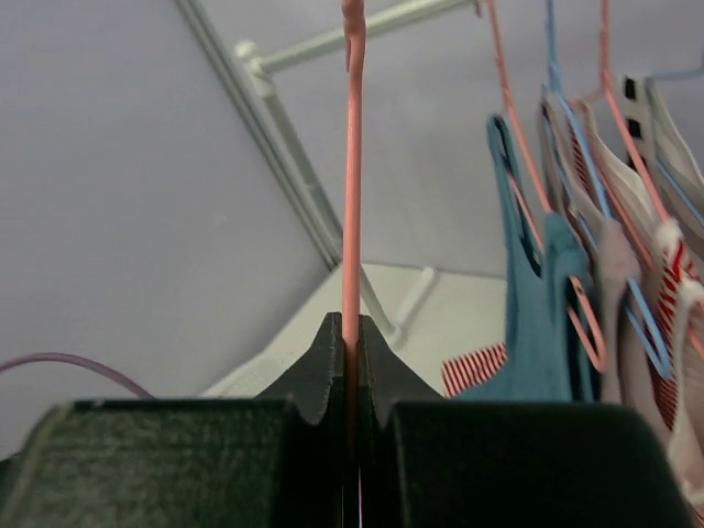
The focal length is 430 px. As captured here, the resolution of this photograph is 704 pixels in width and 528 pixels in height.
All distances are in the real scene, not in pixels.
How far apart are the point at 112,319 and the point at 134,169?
0.27m

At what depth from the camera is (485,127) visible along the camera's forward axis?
0.63 m

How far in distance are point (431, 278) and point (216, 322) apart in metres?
0.47

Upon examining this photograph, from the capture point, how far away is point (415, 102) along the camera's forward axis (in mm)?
673

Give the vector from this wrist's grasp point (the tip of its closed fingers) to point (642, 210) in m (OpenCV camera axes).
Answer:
(0.219, -0.063, 0.173)

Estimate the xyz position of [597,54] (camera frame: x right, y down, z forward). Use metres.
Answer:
(0.277, -0.246, 0.488)

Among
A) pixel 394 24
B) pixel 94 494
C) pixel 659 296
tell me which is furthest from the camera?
pixel 394 24

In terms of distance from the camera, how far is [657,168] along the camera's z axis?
1.290ft

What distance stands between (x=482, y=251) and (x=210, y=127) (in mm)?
589

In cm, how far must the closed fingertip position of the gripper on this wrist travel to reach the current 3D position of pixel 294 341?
81.6

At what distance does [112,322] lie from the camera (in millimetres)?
767

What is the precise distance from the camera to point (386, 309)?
899 millimetres

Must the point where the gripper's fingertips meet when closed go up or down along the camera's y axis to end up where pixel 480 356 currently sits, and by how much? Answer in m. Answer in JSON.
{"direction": "down", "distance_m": 0.125}

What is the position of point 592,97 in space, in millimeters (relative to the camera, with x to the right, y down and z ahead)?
(285, -207, 516)

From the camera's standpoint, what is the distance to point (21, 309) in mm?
665

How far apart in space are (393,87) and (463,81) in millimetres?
120

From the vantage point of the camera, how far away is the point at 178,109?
80.8cm

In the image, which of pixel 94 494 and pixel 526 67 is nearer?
pixel 94 494

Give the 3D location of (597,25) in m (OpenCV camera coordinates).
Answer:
(0.267, -0.269, 0.471)

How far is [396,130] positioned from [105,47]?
0.51 meters

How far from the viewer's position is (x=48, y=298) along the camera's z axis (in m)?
0.69

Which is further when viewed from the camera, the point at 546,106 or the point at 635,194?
the point at 546,106

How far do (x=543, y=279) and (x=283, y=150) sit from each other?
0.74 metres

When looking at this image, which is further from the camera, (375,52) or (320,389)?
(375,52)

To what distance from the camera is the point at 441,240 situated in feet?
2.81

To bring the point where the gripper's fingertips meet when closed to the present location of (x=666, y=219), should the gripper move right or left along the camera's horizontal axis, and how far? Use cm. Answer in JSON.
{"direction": "right", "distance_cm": 18.8}

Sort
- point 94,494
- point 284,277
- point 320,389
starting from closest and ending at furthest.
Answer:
point 94,494, point 320,389, point 284,277
